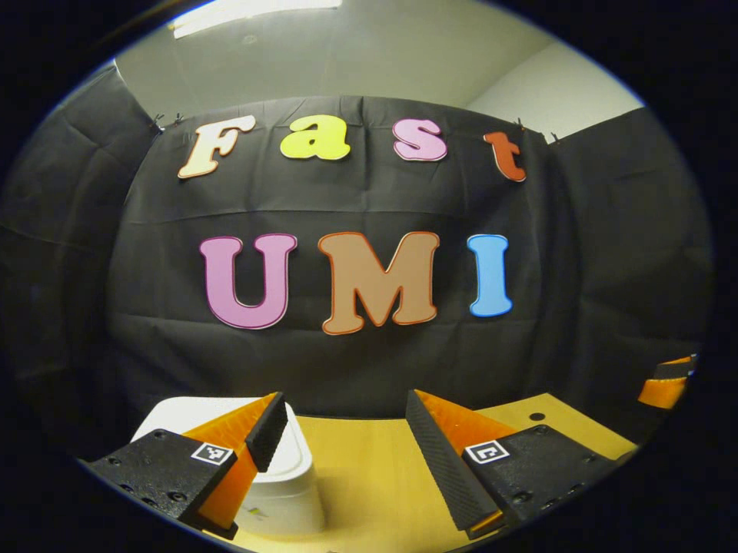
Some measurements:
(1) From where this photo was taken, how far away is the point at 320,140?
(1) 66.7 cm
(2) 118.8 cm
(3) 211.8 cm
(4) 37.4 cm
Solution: 1
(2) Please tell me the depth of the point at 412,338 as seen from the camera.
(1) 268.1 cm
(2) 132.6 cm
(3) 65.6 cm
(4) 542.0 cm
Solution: 3
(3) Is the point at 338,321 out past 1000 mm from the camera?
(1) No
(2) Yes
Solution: 1
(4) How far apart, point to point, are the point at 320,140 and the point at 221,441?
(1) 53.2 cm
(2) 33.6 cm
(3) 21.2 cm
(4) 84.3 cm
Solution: 4
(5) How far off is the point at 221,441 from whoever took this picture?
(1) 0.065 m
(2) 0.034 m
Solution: 1
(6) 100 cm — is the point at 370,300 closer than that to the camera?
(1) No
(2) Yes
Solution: 2
